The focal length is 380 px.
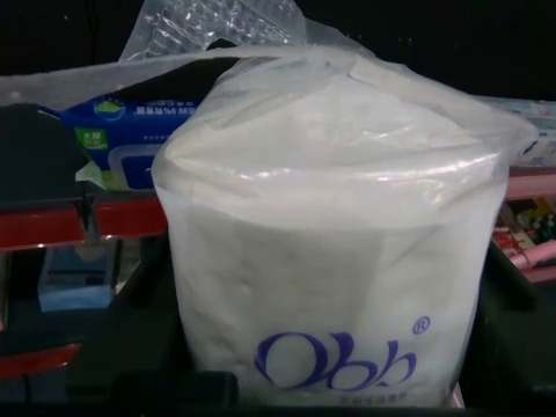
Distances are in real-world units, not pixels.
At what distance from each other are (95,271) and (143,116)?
19.29 inches

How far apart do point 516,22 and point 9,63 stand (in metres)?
0.799

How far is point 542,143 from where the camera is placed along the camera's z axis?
47.0cm

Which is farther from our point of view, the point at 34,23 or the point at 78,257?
the point at 78,257

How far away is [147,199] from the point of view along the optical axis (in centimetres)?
37.0

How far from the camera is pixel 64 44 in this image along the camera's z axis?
500mm

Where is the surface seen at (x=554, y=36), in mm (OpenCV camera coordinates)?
(530, -331, 720)

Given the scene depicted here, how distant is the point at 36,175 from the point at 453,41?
67.5 centimetres

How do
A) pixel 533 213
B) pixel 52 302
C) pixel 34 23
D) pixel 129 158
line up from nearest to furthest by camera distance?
pixel 129 158 < pixel 34 23 < pixel 52 302 < pixel 533 213

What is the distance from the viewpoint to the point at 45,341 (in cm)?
66.4

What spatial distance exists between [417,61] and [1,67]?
2.053ft

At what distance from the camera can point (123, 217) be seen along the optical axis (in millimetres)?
374

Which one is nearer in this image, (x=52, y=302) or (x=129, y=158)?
(x=129, y=158)

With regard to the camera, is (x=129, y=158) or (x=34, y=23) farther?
(x=34, y=23)

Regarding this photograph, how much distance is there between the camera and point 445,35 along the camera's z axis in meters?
0.660

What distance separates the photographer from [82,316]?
69.0cm

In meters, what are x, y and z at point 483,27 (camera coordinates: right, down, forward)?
(0.364, -0.322, 0.667)

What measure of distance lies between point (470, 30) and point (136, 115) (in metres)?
0.632

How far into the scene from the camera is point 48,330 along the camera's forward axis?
669mm

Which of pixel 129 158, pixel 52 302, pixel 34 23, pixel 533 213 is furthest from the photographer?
pixel 533 213

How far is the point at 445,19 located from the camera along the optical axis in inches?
25.18

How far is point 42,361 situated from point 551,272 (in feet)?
3.632

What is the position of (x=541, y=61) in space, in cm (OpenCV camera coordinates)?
(52.6, -29.3, 74.9)
